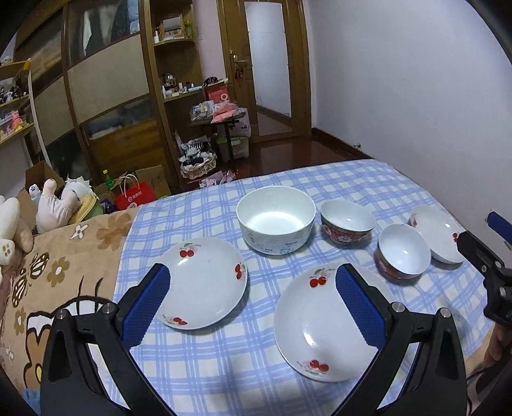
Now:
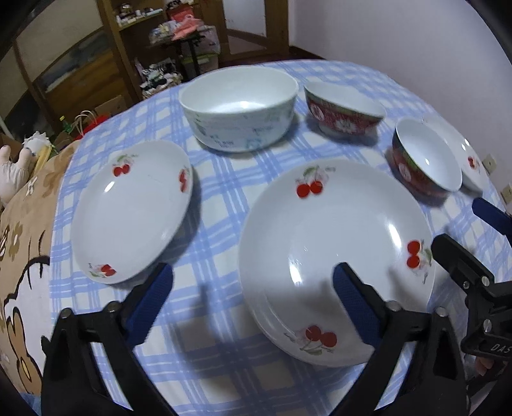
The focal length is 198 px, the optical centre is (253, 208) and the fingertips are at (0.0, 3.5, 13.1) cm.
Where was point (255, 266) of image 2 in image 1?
[283, 325]
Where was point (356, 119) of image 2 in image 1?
[351, 234]
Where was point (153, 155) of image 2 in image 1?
[213, 248]
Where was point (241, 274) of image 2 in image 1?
[275, 329]
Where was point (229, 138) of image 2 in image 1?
[270, 247]
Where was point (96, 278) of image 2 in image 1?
[171, 325]
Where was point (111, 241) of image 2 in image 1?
[181, 302]
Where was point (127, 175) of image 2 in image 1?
[192, 258]
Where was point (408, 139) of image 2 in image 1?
[391, 239]
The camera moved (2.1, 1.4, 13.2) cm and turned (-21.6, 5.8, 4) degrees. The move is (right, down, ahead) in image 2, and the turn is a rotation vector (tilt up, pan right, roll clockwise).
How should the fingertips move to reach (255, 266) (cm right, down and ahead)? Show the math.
Match in image 1: (283, 325)
Lens distortion: too large to triangulate
Depth by eye ≈ 15.9 cm
Right of the camera = (x - centre x) · depth / focal length = (255 - 253) · 15.9 / 198 = 0.2 cm
Down from the camera = (y - centre y) · depth / focal length = (266 - 208) · 15.9 / 198 = 4.7 cm
From the fingertips = (right, down, depth) - fingertips = (0.2, 4.7, 15.9) - (0.0, 3.5, 13.1) = (0.2, 1.2, 2.8) cm
Would the fingertips close on that exact spot? no
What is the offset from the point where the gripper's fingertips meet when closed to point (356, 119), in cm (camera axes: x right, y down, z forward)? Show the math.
Match in image 1: (351, 234)
Lens distortion: too large to triangulate
Depth by eye ≈ 17.7 cm
Right of the camera ≈ 11.1 cm
Down from the camera ≈ -9.7 cm
From the fingertips = (right, down, depth) - fingertips = (11.1, -9.7, 17.7) - (0.0, 3.5, 13.1) = (11.1, -13.2, 4.6) cm
Would the fingertips close on that exact spot? no
